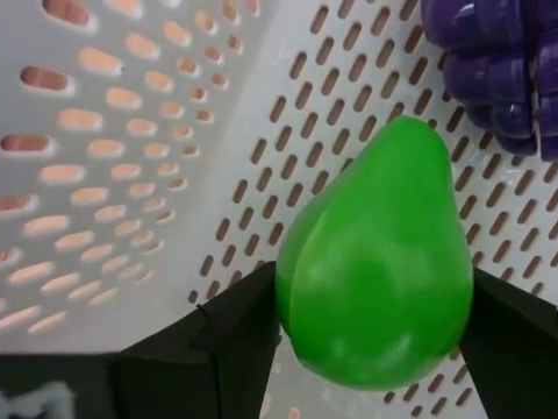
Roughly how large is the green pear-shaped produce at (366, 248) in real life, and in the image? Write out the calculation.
Real size: about 4.8 cm
Endpoints: (350, 168), (395, 387)
Size in the image = sqrt((395 - 350)^2 + (387 - 168)^2) = 224 px
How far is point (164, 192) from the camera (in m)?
0.11
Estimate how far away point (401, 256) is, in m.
0.07
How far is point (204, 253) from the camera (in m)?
0.13
